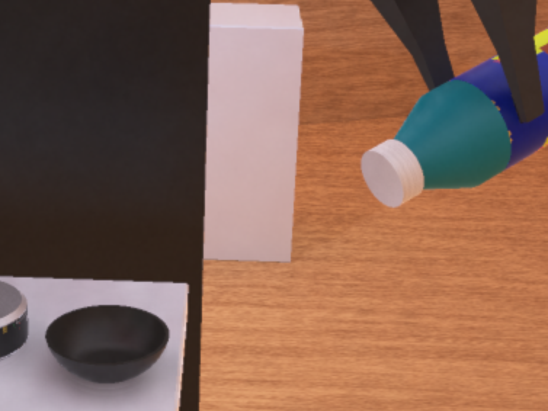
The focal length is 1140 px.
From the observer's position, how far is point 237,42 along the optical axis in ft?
8.16

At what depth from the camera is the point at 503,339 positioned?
7.915ft

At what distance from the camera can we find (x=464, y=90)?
0.56m

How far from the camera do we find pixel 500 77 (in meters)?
0.56

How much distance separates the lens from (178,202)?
1115 millimetres

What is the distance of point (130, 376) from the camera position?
31.92 inches

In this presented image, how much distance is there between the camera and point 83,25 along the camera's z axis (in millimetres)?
1044

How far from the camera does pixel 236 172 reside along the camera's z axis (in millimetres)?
2603
